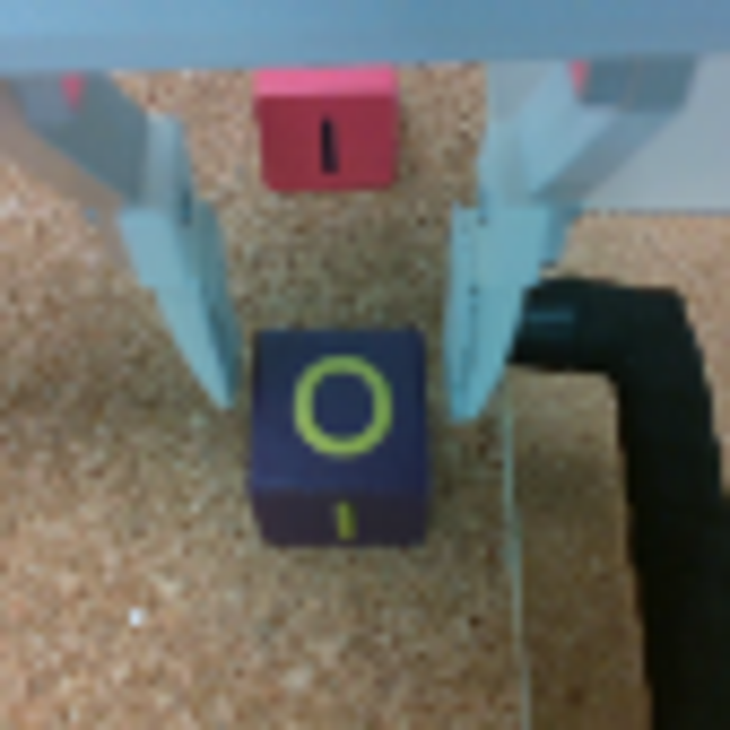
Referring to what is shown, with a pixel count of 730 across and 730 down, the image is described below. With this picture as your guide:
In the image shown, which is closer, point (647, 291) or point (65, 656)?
point (65, 656)

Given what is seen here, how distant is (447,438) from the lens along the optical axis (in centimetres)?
21.1

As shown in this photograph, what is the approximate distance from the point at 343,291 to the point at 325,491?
0.248ft

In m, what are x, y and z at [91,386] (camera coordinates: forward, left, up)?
(0.216, 0.067, -0.005)

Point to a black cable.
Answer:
(638, 386)

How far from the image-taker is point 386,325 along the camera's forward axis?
226 millimetres

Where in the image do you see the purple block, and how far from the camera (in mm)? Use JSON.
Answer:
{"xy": [351, 438], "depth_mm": 169}

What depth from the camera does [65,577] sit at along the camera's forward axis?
19.4 cm

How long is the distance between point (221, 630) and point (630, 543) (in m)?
0.138

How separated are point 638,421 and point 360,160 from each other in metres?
0.122

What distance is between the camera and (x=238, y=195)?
245 millimetres

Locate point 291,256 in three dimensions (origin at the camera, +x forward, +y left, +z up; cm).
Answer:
(23.5, 2.1, 2.8)

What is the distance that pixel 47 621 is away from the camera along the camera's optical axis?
190mm

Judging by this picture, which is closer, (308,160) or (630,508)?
(308,160)

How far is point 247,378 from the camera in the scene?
221 millimetres

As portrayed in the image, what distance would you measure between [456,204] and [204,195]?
0.221 ft

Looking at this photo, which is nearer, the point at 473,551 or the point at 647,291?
the point at 473,551

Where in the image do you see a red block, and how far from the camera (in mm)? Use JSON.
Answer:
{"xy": [325, 134], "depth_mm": 233}

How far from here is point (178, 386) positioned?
0.710 feet

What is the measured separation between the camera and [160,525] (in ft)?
0.656
